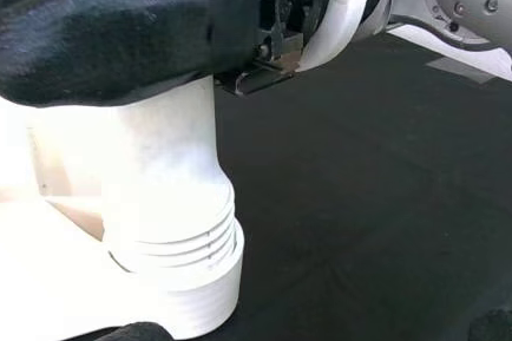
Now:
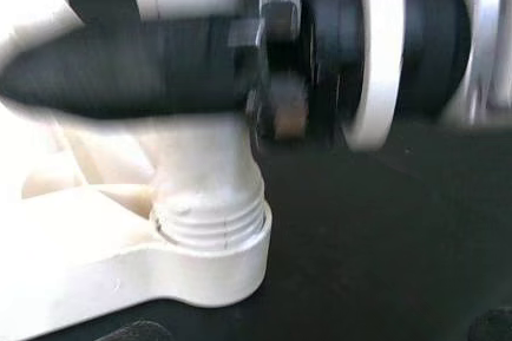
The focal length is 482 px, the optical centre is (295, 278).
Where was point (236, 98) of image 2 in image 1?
moved
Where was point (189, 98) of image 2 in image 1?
moved
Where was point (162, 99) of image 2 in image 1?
moved
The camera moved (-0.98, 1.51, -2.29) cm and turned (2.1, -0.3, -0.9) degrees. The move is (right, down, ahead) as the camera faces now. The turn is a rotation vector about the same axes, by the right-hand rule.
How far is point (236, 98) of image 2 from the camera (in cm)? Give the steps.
In image 1: it moved, so can't triangulate
Estimated depth ≈ 12.3 cm
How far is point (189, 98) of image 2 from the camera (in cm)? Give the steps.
In image 1: it moved, so can't triangulate
Estimated depth ≈ 12.1 cm
